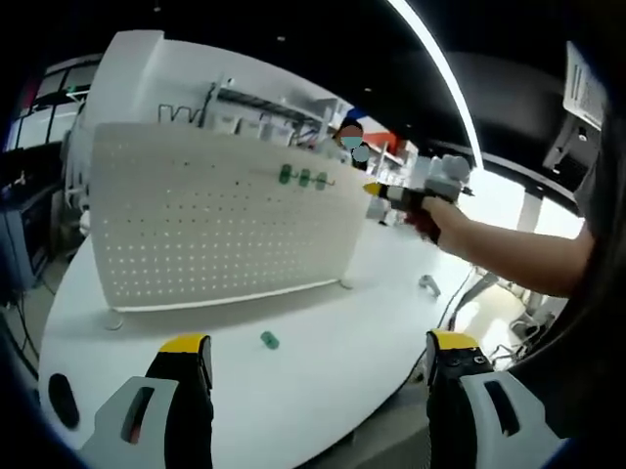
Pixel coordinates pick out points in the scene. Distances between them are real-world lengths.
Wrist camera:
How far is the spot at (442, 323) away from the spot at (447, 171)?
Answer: 55 cm.
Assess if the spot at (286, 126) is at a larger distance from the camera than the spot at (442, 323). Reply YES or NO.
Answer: YES.
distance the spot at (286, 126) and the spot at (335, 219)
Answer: 283 cm.
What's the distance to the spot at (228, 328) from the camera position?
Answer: 38 cm.
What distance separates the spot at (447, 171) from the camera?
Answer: 27 cm.
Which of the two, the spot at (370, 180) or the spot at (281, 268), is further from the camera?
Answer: The spot at (370, 180).
